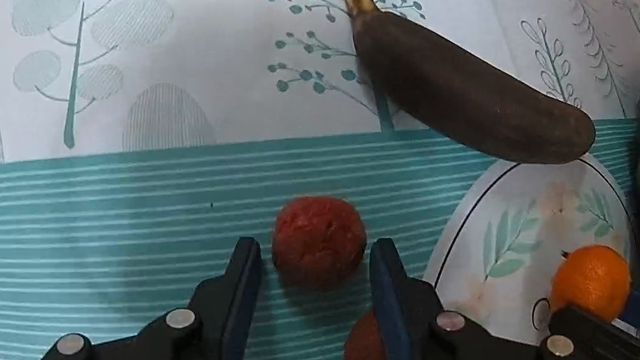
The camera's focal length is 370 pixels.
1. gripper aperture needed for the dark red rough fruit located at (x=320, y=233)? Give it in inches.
1.1 in
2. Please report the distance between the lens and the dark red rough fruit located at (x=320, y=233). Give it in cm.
10.8 cm
